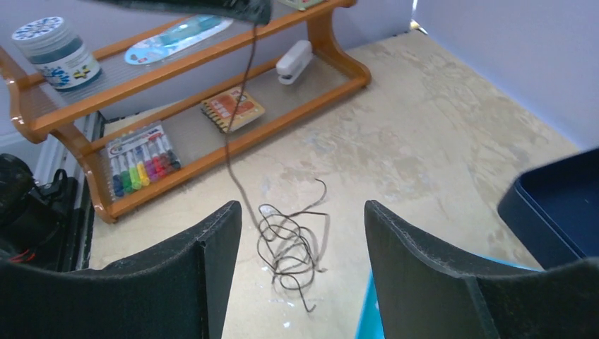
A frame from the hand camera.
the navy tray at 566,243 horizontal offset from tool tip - Right: 26.3 centimetres
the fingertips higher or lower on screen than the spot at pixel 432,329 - Higher
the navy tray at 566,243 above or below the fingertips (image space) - Below
